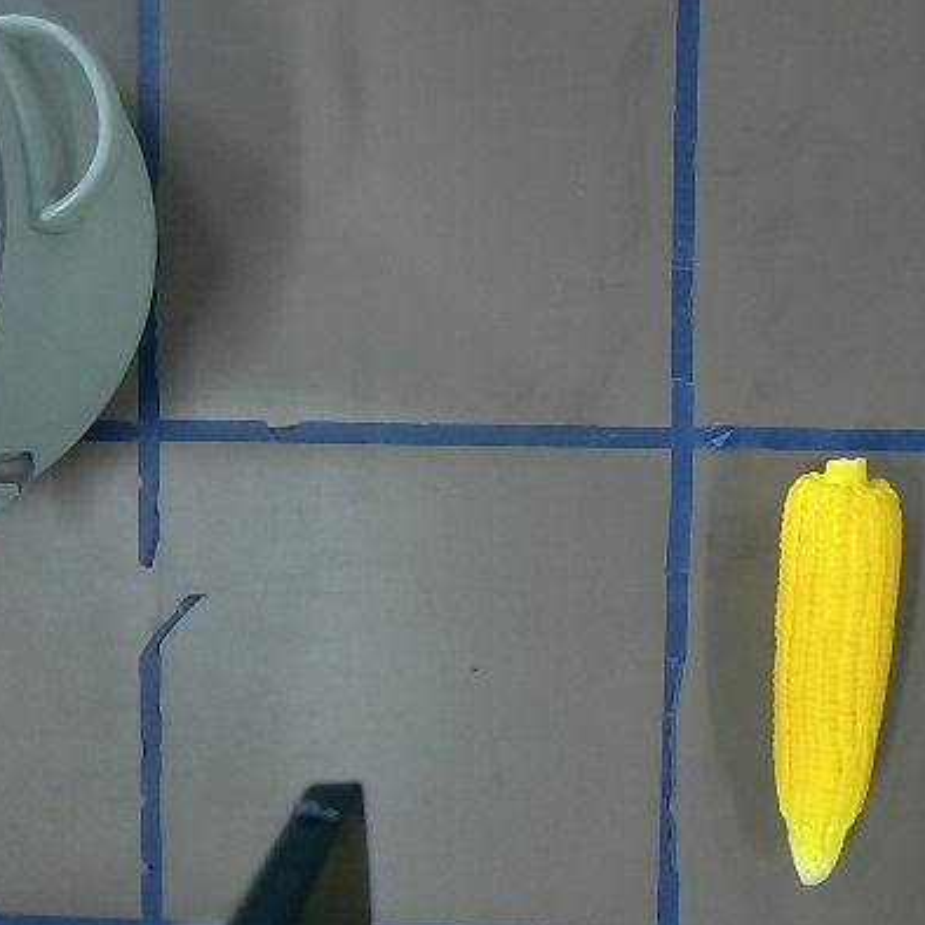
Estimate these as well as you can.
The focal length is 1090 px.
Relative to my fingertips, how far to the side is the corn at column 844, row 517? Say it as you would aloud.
Right eight centimetres.
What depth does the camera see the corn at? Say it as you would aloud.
Forty-five centimetres.
